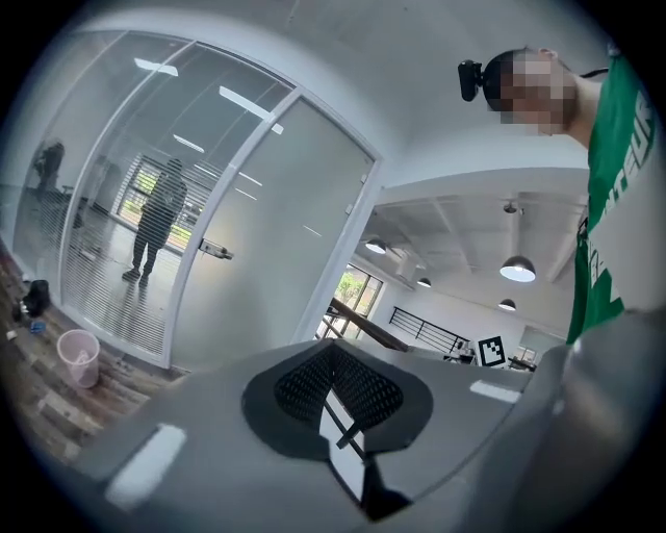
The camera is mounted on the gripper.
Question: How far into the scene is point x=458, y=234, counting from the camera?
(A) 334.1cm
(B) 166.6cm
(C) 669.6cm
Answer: A

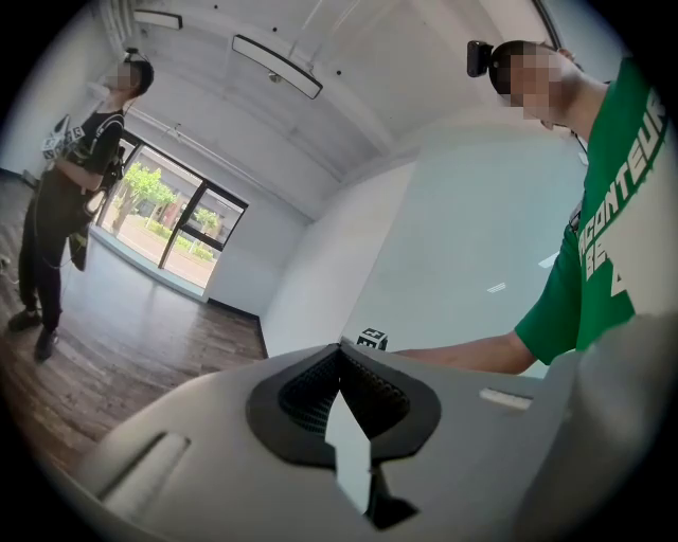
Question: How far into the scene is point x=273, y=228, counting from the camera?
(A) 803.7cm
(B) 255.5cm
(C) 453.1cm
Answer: B

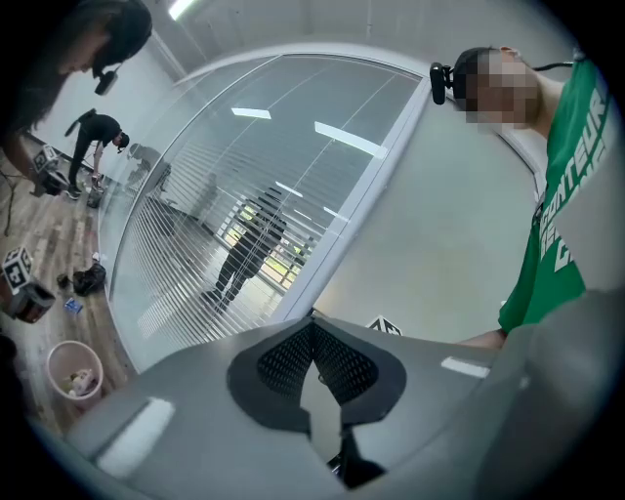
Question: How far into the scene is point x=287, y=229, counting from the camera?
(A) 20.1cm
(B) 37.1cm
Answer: B

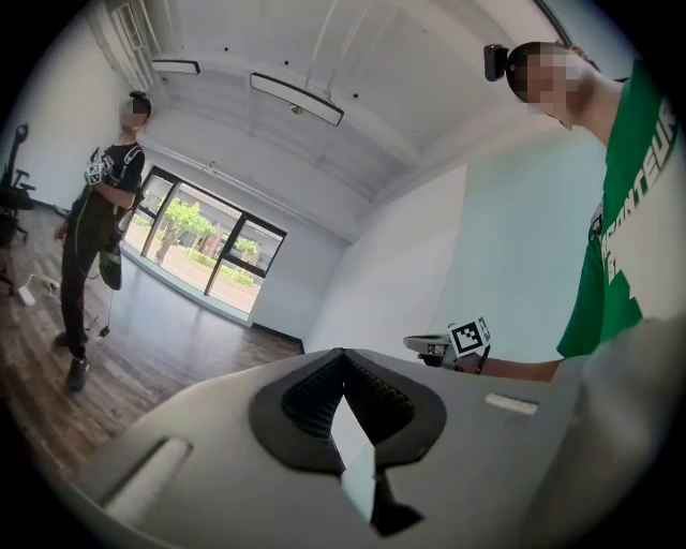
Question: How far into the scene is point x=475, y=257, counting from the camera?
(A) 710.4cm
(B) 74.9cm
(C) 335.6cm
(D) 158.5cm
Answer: B

